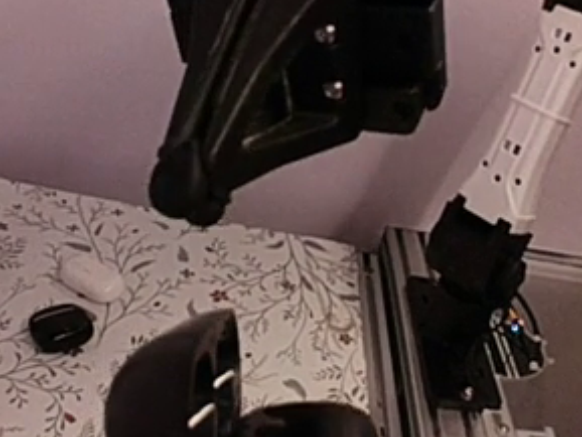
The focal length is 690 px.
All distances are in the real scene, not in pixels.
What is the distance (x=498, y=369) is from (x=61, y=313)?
1.327ft

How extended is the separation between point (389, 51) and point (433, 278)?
0.54m

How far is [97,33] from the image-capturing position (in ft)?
2.43

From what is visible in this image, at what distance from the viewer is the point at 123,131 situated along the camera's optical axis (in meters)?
0.80

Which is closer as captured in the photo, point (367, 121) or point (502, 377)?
point (367, 121)

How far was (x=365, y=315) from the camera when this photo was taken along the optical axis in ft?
2.31

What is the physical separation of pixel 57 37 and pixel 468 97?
0.48 m

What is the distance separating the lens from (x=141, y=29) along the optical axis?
0.74m

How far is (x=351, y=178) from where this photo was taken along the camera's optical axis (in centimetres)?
82.0

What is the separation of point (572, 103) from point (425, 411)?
0.29 m

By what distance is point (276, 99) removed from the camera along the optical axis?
0.721 ft

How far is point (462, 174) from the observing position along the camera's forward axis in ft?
2.66

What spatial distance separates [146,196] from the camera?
83.6cm

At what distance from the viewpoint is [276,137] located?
8.27 inches

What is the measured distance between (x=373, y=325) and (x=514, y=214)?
20.5 centimetres

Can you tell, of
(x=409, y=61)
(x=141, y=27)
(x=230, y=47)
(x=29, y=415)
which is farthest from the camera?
(x=141, y=27)

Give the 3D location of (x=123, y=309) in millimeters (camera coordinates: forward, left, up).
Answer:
(619, 154, -84)

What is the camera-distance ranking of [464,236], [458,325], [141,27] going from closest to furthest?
[464,236]
[458,325]
[141,27]

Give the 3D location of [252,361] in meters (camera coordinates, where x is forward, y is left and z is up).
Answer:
(0.592, 0.034, -0.125)

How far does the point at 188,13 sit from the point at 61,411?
369mm

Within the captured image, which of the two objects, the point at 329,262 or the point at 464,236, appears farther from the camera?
the point at 329,262

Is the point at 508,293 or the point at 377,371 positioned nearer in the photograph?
the point at 508,293

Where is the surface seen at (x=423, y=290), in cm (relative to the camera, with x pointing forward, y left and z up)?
(71.7, -14.1, -7.7)
